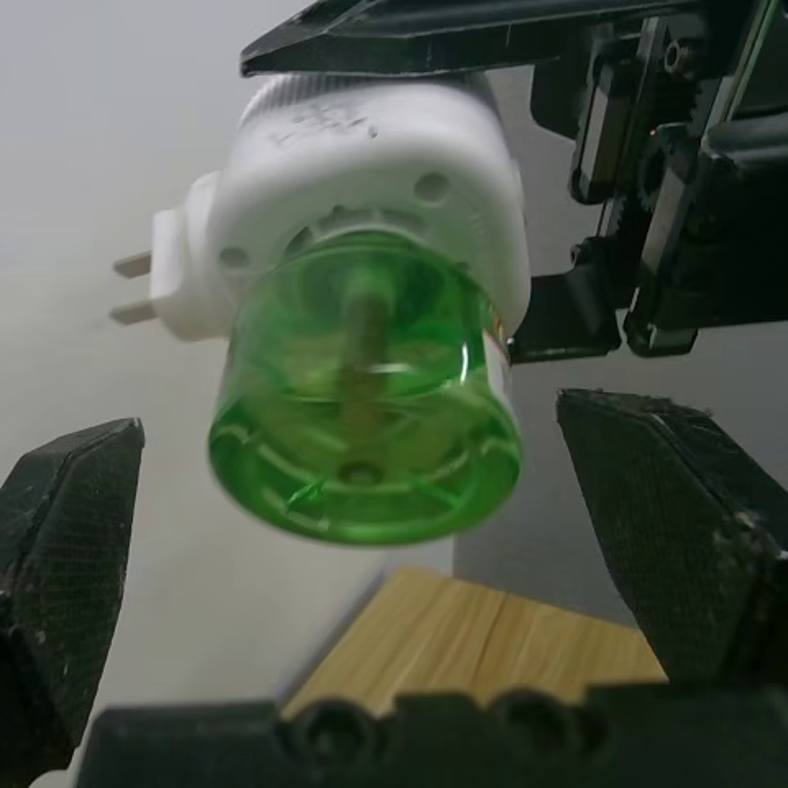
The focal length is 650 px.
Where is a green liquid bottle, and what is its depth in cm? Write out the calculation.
Position in the image: (365, 426)
Endpoints: (330, 240), (380, 544)
Size in the image = sqrt((380 - 330)^2 + (544 - 240)^2) = 308 px
Actual size ≈ 4.6 cm
Depth = focal length * actual size / size in the image = 650 * 4.6 / 308 = 9.7 cm
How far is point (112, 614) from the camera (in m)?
0.086
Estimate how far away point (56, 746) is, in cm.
6.9
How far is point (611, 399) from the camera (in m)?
0.094
